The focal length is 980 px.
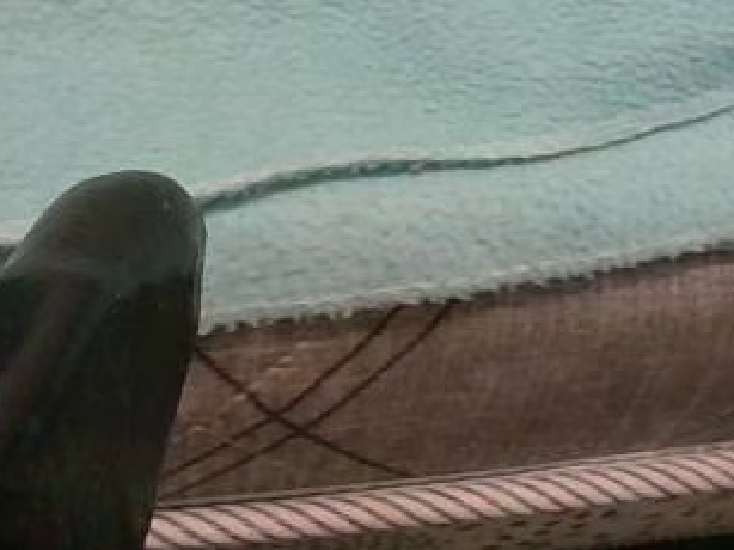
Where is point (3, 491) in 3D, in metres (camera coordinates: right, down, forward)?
(-0.022, 0.013, 0.063)

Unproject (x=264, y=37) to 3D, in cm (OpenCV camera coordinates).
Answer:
(-2.1, -4.8, 19.2)

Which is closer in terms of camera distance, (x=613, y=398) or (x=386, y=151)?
(x=386, y=151)

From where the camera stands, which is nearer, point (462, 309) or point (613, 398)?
point (462, 309)

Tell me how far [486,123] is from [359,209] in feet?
0.110

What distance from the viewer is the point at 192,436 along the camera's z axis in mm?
192

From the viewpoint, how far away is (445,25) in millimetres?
200

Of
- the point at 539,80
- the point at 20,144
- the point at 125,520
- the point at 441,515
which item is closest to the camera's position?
the point at 125,520

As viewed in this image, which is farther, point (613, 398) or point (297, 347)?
point (613, 398)

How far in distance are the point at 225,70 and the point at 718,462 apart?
0.503 feet

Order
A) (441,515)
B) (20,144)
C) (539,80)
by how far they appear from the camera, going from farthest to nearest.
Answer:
(441,515) > (539,80) > (20,144)

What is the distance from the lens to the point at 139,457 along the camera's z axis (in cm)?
8.5

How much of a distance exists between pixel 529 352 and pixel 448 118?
0.050 metres

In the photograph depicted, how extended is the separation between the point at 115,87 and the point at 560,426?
0.388 feet

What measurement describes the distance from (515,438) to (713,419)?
0.051 meters

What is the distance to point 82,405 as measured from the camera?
71mm

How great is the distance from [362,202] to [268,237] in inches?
0.72

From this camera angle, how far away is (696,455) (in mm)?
238

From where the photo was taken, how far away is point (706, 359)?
207 millimetres

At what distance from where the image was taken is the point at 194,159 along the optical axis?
175 mm

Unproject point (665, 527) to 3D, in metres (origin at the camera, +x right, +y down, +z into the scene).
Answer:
(0.093, 0.078, 0.299)

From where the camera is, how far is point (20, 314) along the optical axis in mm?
72

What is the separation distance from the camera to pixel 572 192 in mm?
183
